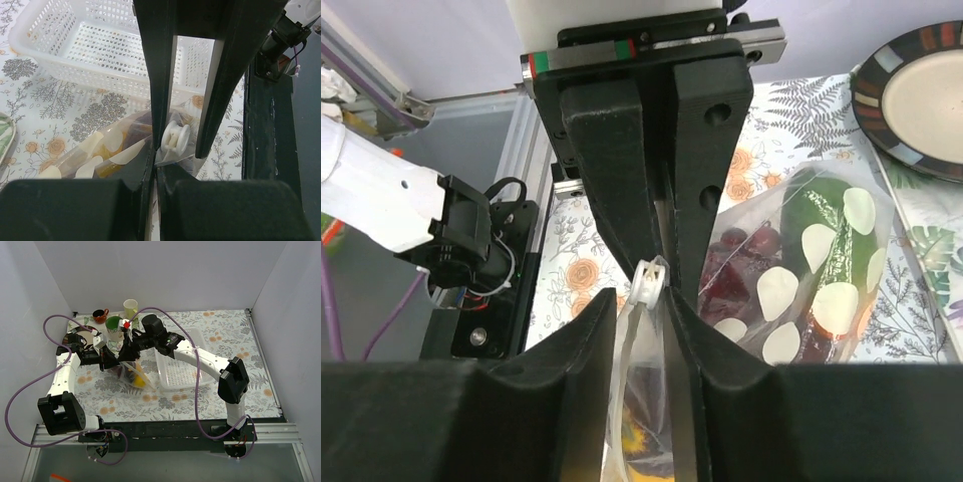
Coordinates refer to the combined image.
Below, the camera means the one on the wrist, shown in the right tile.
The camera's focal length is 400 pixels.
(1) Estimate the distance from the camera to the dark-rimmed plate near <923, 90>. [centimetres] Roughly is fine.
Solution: 43 centimetres
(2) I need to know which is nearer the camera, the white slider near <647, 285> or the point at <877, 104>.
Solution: The white slider near <647, 285>
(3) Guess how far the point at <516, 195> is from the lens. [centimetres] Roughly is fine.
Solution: 52 centimetres
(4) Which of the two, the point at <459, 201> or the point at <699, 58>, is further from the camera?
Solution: The point at <459, 201>
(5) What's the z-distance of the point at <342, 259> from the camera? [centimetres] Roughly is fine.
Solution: 54 centimetres
